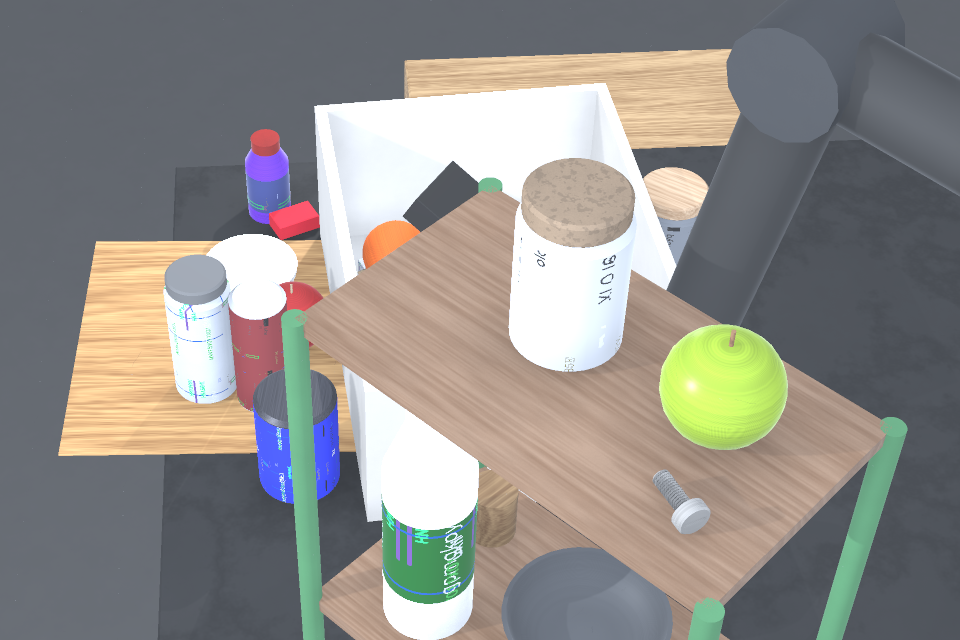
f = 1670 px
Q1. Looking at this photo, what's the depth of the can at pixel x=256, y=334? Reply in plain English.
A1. Relative to the camera, the can at pixel x=256, y=334 sits at a depth of 1.5 m.

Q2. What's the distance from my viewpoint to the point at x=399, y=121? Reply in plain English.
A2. The depth of the point at x=399, y=121 is 1.7 m.

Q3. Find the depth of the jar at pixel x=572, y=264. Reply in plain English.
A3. The depth of the jar at pixel x=572, y=264 is 0.9 m.

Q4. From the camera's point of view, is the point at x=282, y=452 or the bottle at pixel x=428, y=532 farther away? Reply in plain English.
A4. Seen from the camera, of the bottle at pixel x=428, y=532 and the point at x=282, y=452 the further one is the point at x=282, y=452.

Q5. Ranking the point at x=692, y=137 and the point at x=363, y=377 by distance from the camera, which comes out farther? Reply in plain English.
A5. Of the point at x=692, y=137 and the point at x=363, y=377, the more distant from the viewpoint is the point at x=692, y=137.

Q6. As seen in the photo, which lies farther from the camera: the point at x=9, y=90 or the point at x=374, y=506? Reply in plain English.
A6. Of the point at x=9, y=90 and the point at x=374, y=506, the one with the larger depth is the point at x=9, y=90.

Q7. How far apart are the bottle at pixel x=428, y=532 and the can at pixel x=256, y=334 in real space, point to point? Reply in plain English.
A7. Between the bottle at pixel x=428, y=532 and the can at pixel x=256, y=334, the distance is 0.5 m.

